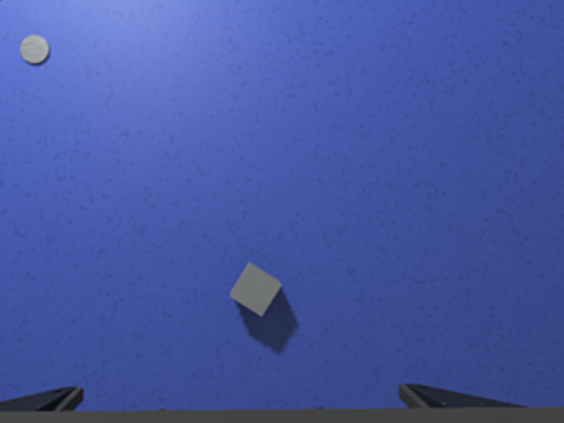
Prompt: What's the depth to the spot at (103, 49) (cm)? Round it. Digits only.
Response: 32

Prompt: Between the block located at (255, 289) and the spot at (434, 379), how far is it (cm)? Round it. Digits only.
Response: 17

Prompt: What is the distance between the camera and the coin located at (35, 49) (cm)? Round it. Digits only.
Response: 32

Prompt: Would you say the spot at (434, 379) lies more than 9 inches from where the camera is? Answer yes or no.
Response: yes

